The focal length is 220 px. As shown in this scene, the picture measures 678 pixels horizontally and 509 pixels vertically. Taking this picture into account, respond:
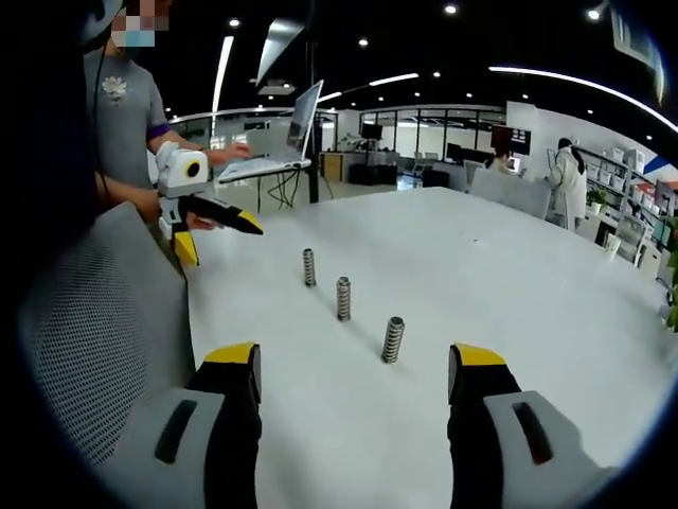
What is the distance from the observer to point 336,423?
0.146m

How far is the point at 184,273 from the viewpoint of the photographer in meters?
0.347

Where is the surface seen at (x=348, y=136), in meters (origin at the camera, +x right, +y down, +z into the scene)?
(0.005, -2.919, 5.238)

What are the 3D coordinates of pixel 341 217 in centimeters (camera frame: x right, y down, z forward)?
(-1.7, -9.1, 62.5)

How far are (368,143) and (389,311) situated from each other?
17.659 ft

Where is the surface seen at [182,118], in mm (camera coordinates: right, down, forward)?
(-4084, -3265, 3688)

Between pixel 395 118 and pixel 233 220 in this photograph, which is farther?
pixel 395 118

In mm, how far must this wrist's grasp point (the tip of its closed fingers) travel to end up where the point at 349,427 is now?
87

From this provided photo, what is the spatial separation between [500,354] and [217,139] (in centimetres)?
615.0

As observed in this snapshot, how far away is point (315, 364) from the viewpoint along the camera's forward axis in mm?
205

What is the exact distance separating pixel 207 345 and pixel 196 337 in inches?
0.92

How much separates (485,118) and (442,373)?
6.299 metres

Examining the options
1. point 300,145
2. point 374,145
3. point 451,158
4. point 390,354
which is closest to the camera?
point 390,354

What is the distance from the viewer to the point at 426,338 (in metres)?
0.234

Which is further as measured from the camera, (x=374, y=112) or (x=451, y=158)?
(x=374, y=112)

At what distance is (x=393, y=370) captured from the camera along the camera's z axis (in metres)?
0.198

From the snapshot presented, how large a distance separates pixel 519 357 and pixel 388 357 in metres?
0.165

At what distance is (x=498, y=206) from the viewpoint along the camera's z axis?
87.6cm

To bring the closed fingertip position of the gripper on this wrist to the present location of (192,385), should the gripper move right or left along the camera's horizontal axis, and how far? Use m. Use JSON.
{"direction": "left", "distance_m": 0.064}

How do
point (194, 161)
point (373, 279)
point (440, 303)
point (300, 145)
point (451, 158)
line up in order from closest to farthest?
1. point (194, 161)
2. point (440, 303)
3. point (373, 279)
4. point (300, 145)
5. point (451, 158)

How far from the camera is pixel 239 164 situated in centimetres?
66.9

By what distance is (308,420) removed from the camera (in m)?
0.148

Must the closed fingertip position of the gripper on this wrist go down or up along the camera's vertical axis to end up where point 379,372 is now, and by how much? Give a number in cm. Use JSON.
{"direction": "down", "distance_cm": 5.9}

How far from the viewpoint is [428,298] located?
0.992 feet

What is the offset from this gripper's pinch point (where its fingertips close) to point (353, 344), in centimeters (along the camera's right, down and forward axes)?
(0.2, 4.1, 10.6)

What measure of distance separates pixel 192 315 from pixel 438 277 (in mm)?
385

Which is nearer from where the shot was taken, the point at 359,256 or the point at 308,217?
the point at 359,256
